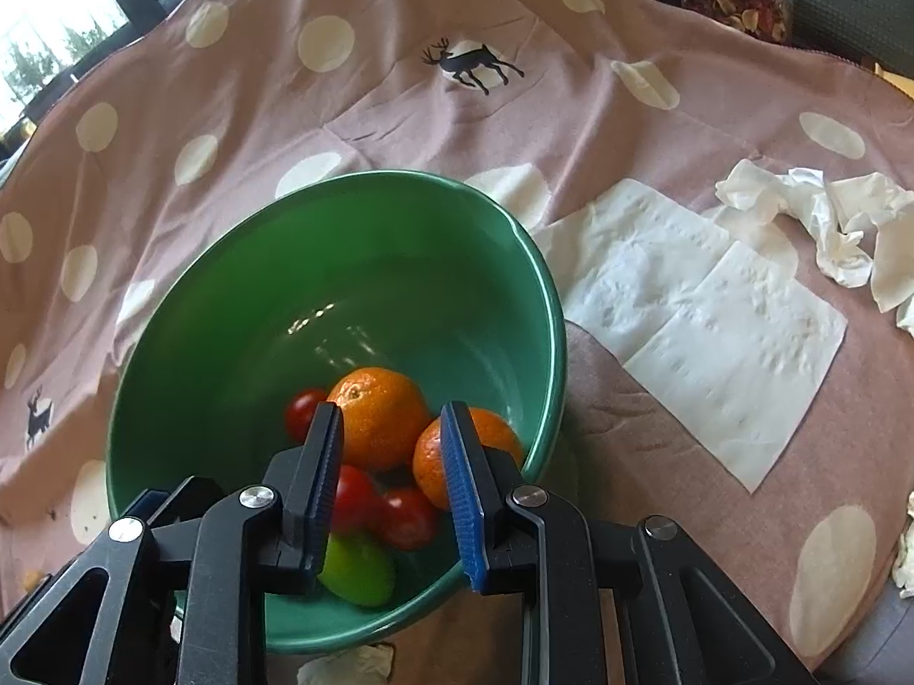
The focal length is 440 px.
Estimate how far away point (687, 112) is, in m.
0.28
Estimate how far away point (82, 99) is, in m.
0.45
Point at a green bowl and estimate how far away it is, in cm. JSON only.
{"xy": [408, 272], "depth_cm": 23.8}
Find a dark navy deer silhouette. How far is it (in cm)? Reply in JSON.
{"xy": [457, 65], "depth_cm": 38.6}
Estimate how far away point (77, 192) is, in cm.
45.8
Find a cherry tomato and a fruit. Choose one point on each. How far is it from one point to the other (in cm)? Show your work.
Cherry tomato: pixel (408, 518), depth ≈ 15.7 cm
Fruit: pixel (381, 402), depth ≈ 17.8 cm
Offset in the image plane ≈ 4.4 cm
Depth offset = 17.8 − 15.7 = 2.1 cm
Straight-line distance = √(offset in the image plane² + depth offset²) = √(4.4² + 2.1²) = 4.9 cm
